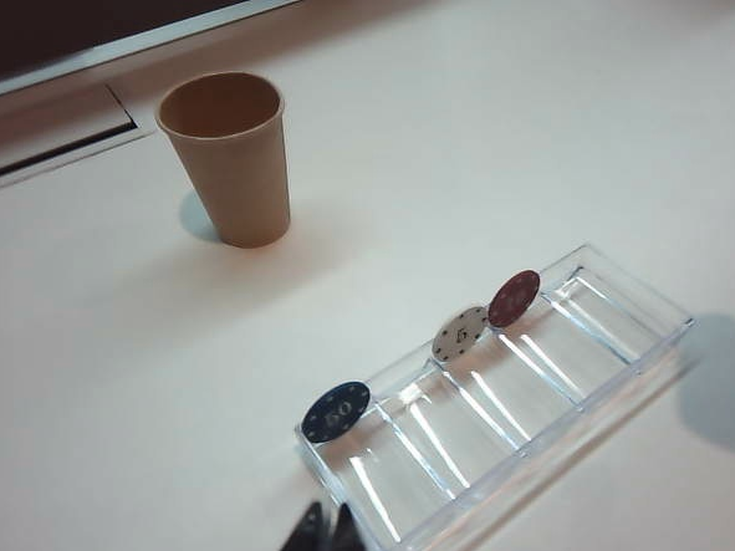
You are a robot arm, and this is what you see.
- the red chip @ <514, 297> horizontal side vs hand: right
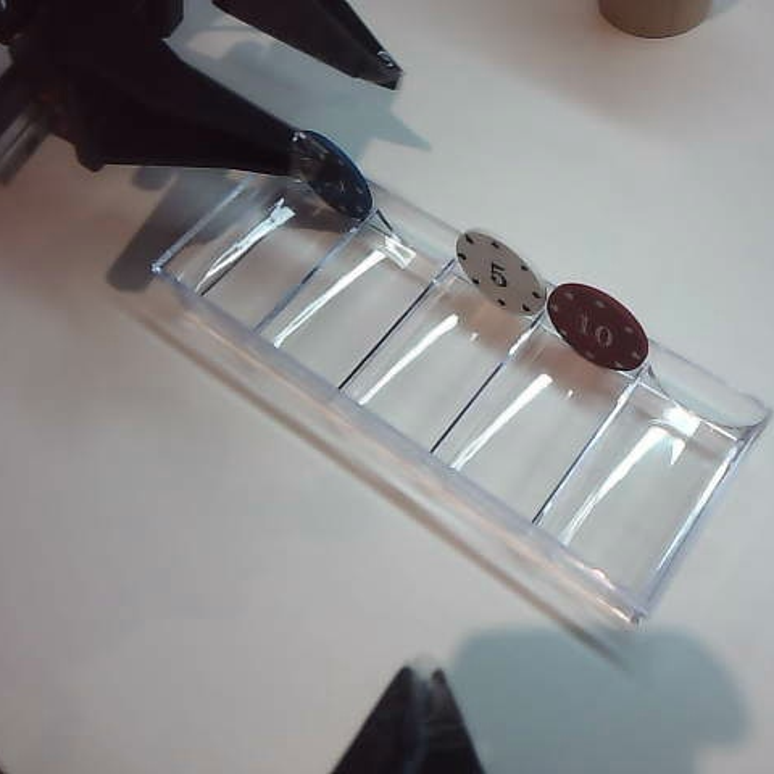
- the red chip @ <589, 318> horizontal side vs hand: right
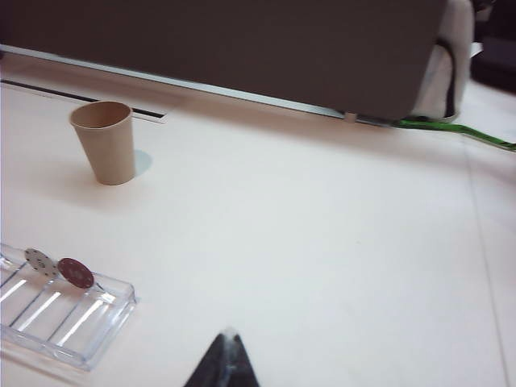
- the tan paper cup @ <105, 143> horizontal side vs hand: left
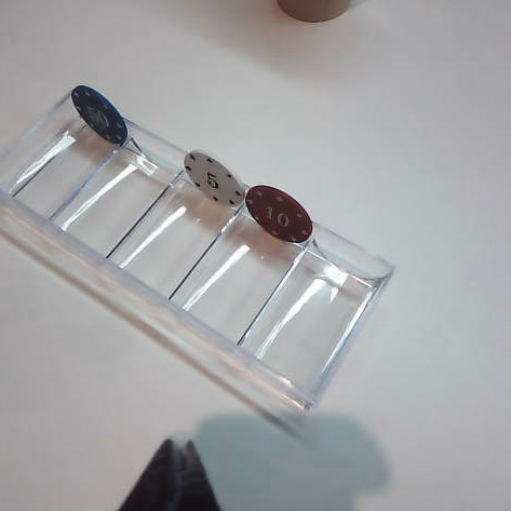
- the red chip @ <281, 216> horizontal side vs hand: right
